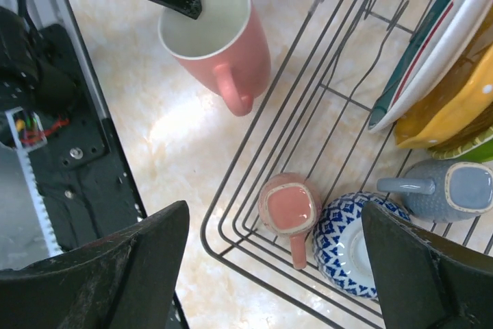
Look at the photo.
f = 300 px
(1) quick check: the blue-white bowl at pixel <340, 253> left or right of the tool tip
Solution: right
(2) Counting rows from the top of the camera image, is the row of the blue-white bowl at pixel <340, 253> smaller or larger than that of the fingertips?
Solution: larger
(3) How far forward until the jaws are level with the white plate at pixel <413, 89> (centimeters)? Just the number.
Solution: 9.4
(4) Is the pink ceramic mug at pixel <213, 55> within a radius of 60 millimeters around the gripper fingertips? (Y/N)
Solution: N
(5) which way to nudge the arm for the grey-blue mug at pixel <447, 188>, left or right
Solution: right
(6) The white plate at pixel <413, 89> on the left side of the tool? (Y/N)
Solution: N
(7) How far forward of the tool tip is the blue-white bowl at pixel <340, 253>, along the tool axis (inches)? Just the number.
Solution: 1.6
